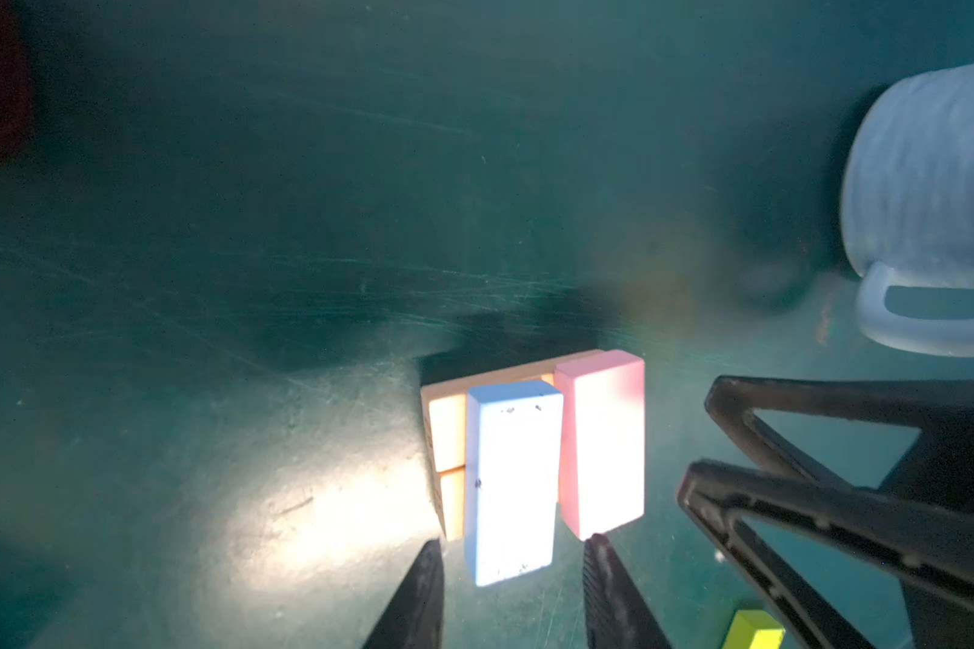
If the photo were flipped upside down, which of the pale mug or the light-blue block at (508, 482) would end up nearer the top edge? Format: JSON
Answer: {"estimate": "the light-blue block"}
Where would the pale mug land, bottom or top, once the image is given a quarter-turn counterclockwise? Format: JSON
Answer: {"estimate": "top"}
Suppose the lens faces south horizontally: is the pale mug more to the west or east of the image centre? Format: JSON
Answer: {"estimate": "west"}
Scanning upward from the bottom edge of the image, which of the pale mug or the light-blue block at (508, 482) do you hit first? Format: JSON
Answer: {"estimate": "the light-blue block"}
